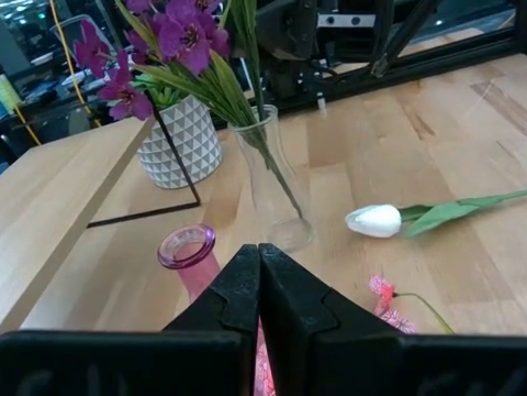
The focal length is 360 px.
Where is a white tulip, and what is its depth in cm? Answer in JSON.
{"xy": [373, 220], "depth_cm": 33.1}
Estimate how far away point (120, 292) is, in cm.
41.9
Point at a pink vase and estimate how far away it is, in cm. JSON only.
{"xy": [186, 251], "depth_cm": 20.0}
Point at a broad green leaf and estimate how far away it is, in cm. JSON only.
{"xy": [449, 210], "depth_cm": 32.3}
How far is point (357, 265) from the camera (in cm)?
33.4
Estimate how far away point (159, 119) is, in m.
0.432
